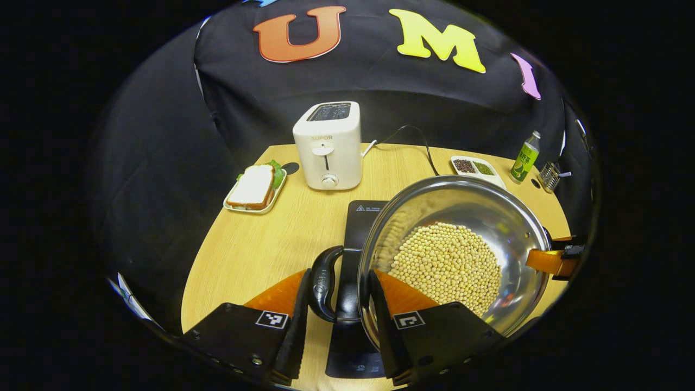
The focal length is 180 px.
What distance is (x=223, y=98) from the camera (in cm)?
40.3

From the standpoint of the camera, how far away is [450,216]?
20.8cm

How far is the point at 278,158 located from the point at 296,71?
32.1 cm

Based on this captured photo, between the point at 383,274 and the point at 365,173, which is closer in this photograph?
the point at 383,274

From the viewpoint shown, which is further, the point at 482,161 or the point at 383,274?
the point at 482,161

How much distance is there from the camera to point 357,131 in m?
0.28

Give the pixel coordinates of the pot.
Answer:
(456, 255)

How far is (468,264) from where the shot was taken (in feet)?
0.54

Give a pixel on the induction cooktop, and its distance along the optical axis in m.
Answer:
(361,218), 0.268 m

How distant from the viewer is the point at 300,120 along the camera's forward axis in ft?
0.98

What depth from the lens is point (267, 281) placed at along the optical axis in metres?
0.24

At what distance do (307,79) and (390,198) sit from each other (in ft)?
1.51

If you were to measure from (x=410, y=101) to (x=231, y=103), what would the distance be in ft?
2.01

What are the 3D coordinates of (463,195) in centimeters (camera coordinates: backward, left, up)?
(-19.0, -15.4, 0.6)

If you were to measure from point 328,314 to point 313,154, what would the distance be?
0.27m

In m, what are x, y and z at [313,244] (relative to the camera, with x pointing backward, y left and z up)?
(-0.285, 0.057, -0.089)

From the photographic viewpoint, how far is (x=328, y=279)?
122 millimetres

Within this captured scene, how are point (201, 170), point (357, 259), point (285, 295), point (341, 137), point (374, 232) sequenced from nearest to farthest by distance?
point (285, 295), point (374, 232), point (357, 259), point (341, 137), point (201, 170)

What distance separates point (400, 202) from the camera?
17.1 cm
